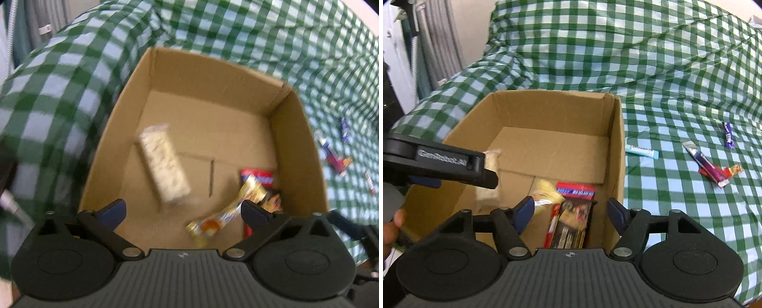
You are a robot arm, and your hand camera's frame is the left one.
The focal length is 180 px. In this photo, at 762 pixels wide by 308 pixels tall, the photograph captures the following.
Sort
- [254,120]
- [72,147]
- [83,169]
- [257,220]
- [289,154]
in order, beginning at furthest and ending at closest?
1. [254,120]
2. [289,154]
3. [83,169]
4. [72,147]
5. [257,220]

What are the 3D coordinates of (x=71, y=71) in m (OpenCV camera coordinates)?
(-0.146, -0.112, 0.173)

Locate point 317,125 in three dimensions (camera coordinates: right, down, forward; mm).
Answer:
(409, -99, 426)

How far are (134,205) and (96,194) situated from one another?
81mm

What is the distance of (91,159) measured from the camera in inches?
8.70

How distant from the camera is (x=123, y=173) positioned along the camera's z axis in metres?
0.245

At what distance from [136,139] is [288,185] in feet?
0.865

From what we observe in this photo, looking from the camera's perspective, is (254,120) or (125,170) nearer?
(125,170)

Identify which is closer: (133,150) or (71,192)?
(71,192)

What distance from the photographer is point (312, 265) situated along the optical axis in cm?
4.1

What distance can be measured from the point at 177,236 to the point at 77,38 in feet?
1.102

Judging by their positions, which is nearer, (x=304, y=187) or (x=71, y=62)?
(x=71, y=62)

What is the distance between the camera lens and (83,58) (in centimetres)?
18.9

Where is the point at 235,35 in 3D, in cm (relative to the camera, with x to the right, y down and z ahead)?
(15.2, -36.7, 41.8)

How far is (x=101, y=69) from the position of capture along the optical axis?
0.213 meters

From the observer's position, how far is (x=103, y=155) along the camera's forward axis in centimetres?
16.5

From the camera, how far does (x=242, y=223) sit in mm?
243

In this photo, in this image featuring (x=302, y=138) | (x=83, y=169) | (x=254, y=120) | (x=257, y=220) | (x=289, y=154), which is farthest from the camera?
(x=254, y=120)

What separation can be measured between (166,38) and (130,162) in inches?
15.19

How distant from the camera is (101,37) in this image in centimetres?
21.7

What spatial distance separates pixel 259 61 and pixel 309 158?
378 mm

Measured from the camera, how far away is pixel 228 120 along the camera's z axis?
1.095ft

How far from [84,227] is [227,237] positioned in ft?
0.682
